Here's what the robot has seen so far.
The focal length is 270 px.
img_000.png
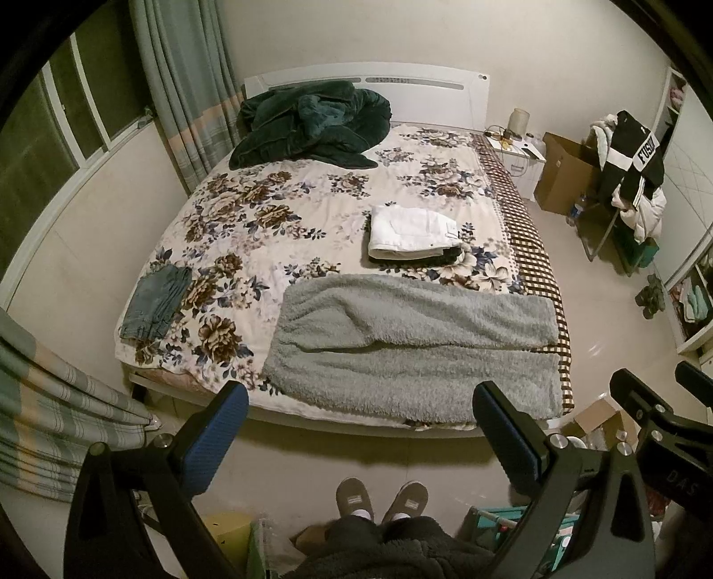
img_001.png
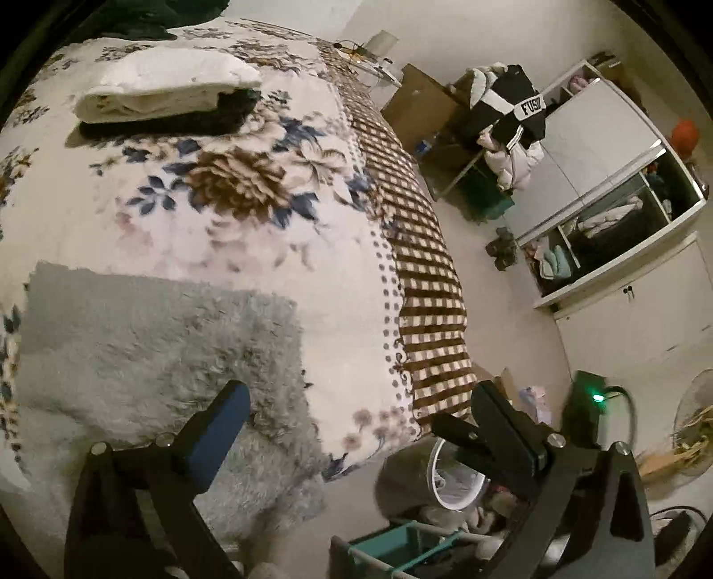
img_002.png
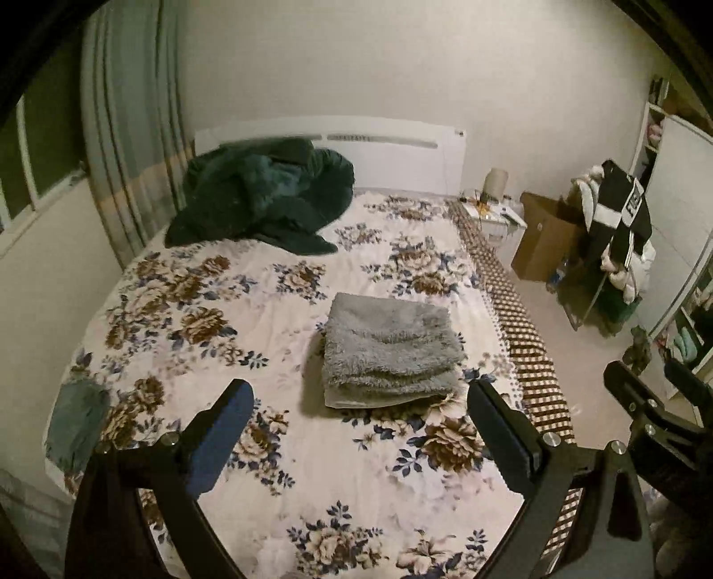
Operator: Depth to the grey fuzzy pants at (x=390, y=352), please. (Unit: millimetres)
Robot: 540mm
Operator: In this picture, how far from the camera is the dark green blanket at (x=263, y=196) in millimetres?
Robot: 1023mm
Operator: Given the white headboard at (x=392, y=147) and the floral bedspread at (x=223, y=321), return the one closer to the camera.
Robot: the floral bedspread
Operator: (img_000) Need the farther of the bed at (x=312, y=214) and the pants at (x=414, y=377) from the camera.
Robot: the bed
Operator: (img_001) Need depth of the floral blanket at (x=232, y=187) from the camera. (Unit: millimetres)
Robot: 328mm
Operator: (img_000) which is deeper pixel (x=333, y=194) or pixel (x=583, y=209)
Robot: pixel (x=583, y=209)
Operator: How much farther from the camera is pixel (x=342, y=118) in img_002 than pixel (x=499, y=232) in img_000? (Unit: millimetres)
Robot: 420mm
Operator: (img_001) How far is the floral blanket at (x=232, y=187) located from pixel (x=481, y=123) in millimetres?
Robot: 1597mm
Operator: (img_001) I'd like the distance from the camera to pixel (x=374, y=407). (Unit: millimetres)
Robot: 329mm
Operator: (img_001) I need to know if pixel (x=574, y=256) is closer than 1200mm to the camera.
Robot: nope
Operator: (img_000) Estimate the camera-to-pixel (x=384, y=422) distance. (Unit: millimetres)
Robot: 684mm
